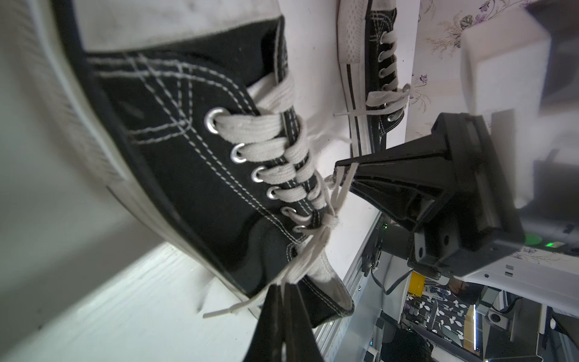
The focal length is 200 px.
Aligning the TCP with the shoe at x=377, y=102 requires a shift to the right.
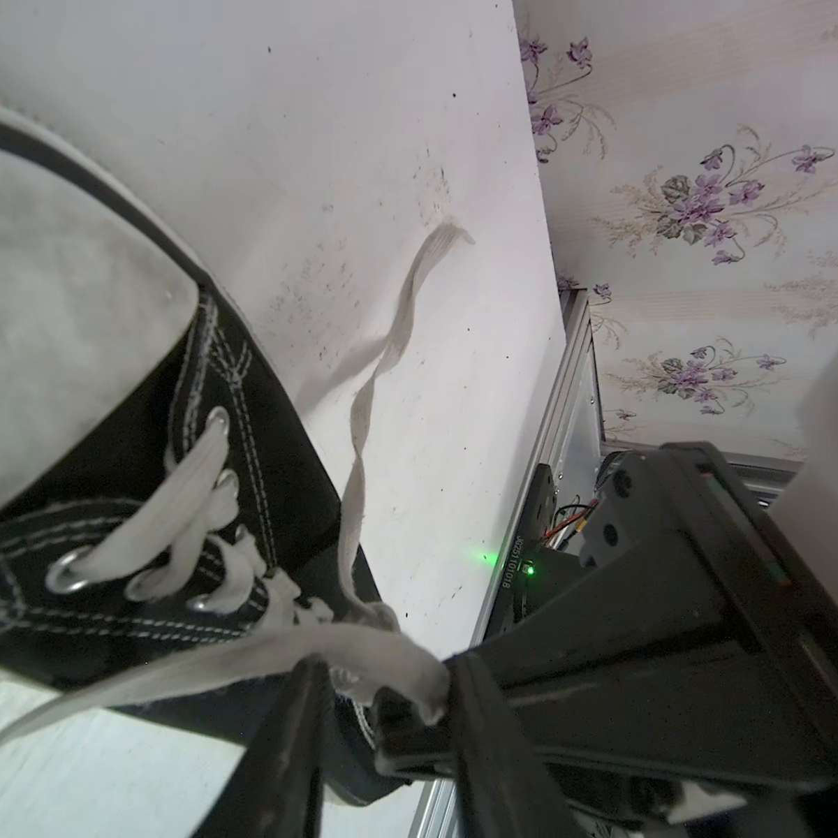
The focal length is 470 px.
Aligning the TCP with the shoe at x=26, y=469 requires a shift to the left.
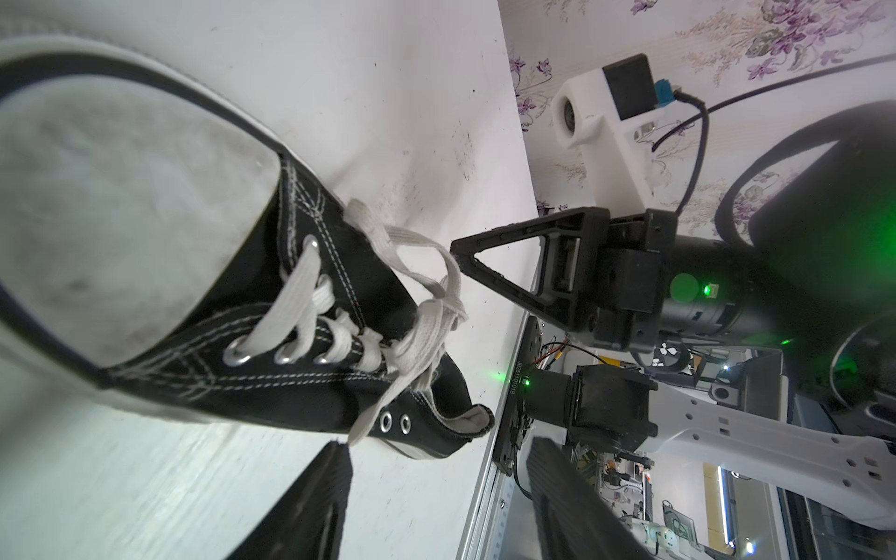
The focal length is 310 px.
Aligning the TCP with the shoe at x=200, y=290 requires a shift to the left.
